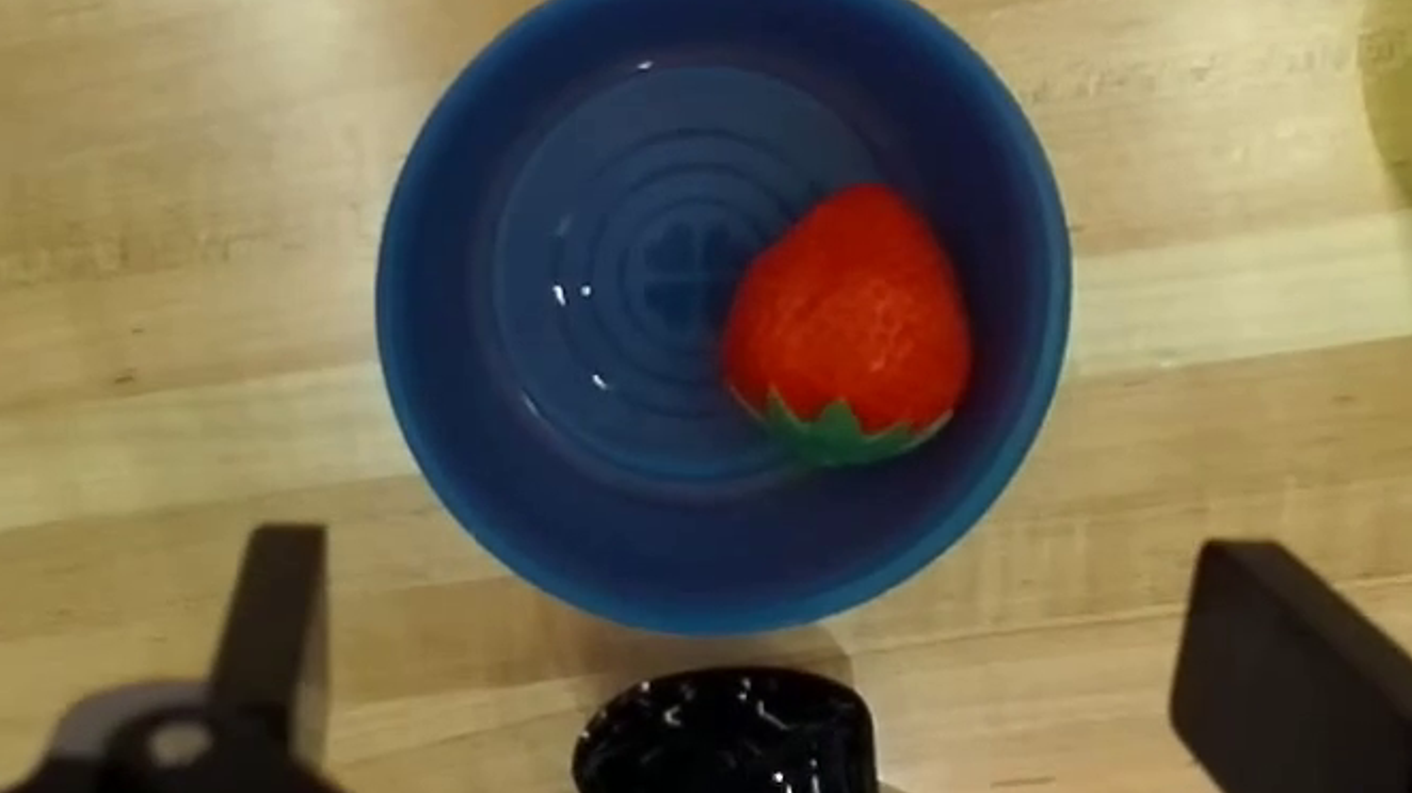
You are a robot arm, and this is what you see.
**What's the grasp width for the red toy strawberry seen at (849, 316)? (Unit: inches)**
1.7 in

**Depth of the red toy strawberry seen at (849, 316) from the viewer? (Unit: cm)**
27.1 cm

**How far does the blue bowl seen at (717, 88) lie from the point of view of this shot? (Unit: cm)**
29.6 cm

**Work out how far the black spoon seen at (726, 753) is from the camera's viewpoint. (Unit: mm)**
326 mm

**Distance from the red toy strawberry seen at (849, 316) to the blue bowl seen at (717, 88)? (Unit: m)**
0.055 m

